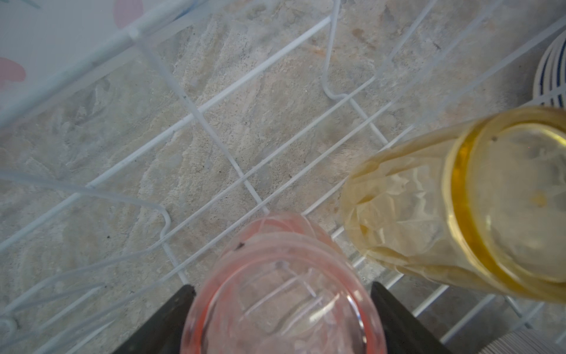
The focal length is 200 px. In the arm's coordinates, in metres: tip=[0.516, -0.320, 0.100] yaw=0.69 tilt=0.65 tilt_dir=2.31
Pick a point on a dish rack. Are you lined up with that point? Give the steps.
Dish rack: at (59, 334)
Going straight down, the gripper lands at: (280, 262)
Error right in the image ≈ -0.188 m
Error up in the image ≈ -0.055 m
Image right, in the arm's axes = (cos(yaw), sin(yaw)) = (cos(0.69), sin(0.69)) = (0.771, 0.637)
Image up, in the arm's axes = (-sin(yaw), cos(yaw)) = (-0.637, 0.771)
Move = error right × image right + error up × image up = -0.188 × (0.771, 0.637) + (-0.055) × (-0.637, 0.771) = (-0.110, -0.162) m
Target = tip + move = (0.516, -0.320) + (-0.110, -0.162) = (0.406, -0.482) m
Distance to move = √((-0.110)² + (-0.162)²) = 0.196 m
Lined up (within 0.02 m)? 0.196 ≥ 0.02, so no
